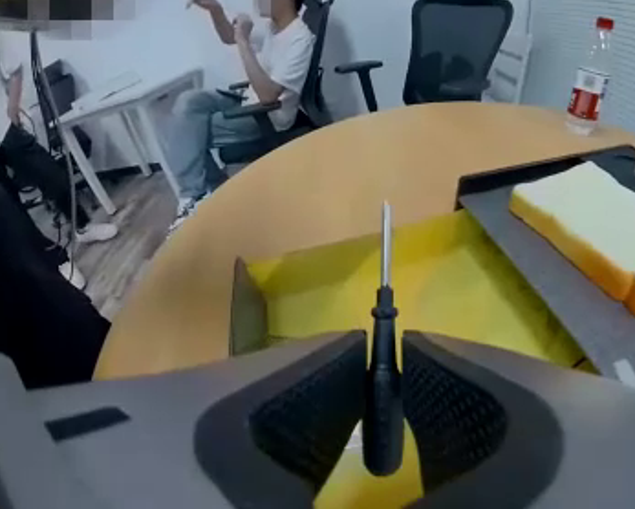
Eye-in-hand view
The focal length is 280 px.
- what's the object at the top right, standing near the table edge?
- A clear plastic bottle with a red cap
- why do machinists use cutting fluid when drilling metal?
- It cools and lubricates the cut, so the bit lasts longer and the hole comes out cleaner.
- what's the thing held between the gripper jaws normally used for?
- It's a screwdriver, used for tightening or loosening screws.
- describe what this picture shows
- A gripper holds a small black-handled screwdriver over a yellow-lined box on a round wooden table, with a bread-like slice and a bottle to the right and people in an office behind.
- Could you check which is nearer to the camera, the yellow container near (465, 277) or the screwdriver near (383, 319)?
- the screwdriver
